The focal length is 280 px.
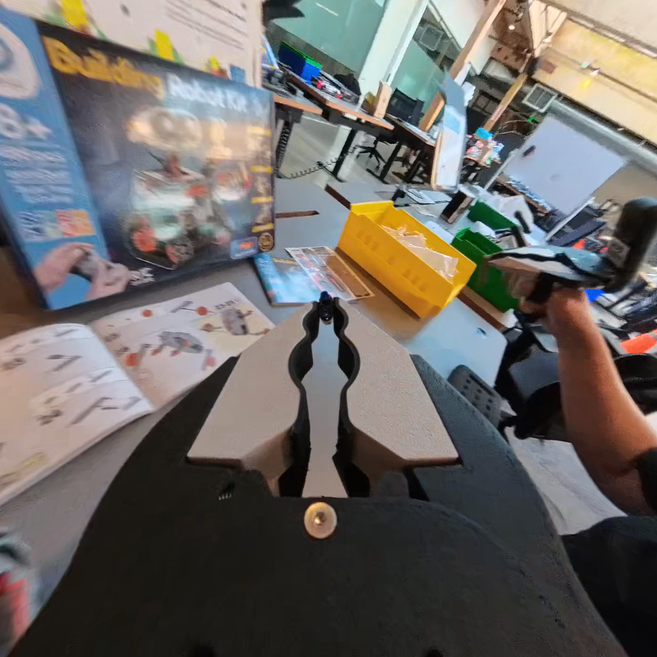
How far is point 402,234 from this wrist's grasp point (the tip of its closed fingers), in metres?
0.631

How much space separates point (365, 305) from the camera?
0.548 m

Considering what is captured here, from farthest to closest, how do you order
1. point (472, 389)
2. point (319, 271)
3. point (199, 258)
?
1. point (319, 271)
2. point (472, 389)
3. point (199, 258)

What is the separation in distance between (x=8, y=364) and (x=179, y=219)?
0.213 meters

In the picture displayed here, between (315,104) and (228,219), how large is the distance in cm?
230.3

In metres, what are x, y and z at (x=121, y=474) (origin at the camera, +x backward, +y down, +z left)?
(-0.062, 0.033, 0.046)

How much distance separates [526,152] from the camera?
120.48 inches

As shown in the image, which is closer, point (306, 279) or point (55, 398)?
point (55, 398)

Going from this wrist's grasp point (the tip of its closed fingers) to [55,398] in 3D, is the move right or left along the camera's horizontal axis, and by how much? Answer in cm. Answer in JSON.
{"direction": "left", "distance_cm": 22.4}

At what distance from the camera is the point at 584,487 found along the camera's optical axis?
157.0 cm

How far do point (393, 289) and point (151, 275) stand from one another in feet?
1.504

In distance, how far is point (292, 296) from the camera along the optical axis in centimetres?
46.5

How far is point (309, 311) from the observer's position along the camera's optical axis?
0.121 m

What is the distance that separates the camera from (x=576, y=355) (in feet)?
1.337

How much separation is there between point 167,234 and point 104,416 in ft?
0.702

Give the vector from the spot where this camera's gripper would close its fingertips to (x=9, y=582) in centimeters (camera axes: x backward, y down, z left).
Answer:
(-0.7, 16.2, 18.4)

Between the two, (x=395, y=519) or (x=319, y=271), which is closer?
(x=395, y=519)

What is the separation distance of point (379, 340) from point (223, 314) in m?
0.324

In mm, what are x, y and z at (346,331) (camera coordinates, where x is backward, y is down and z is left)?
(-108, 1, -7)

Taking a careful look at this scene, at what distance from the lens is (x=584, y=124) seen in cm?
464.3

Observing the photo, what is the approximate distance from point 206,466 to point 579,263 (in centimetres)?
50.2

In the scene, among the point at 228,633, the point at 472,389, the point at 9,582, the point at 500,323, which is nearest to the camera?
the point at 228,633

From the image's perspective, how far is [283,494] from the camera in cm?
26.8

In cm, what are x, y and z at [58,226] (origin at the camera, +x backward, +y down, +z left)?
(-25.1, -9.3, 24.7)

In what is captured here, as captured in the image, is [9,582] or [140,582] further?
[9,582]

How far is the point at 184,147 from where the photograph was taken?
31.5cm

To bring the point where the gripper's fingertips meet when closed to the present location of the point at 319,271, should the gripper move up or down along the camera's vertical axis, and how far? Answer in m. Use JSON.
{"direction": "up", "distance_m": 0.100}
